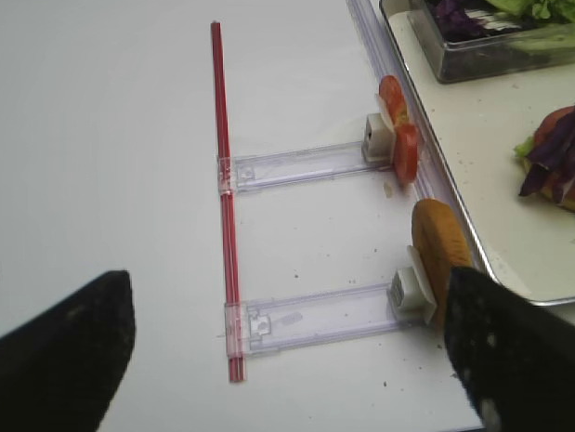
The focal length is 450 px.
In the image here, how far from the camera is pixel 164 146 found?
433 millimetres

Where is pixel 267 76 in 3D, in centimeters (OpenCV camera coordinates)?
(-2.1, -14.6, 47.2)

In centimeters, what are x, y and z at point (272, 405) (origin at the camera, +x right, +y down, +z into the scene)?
(-1.0, 12.5, 30.8)

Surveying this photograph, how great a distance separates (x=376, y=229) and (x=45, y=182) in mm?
303

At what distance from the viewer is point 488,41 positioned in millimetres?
410

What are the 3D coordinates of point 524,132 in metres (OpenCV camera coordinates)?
(0.210, -0.074, 0.404)

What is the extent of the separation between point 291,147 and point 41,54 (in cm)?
32.8

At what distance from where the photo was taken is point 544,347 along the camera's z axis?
0.081 m

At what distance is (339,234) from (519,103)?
0.710 ft

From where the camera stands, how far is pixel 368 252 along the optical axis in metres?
0.359

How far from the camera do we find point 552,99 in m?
0.421

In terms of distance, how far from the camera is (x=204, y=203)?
1.298 feet

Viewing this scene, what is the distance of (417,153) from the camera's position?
1.116ft

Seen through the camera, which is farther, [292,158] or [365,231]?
[292,158]

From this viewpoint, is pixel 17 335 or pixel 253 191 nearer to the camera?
pixel 17 335

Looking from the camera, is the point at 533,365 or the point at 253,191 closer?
the point at 533,365

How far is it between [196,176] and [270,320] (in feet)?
0.497

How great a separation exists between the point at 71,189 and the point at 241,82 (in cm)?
19.5

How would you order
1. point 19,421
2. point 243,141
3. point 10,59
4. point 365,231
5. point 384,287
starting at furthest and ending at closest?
point 10,59, point 243,141, point 365,231, point 384,287, point 19,421

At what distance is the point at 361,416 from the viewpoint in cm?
30.0

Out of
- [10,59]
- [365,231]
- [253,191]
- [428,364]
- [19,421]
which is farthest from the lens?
[10,59]

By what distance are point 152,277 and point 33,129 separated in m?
0.223

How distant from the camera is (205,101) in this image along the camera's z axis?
0.461m
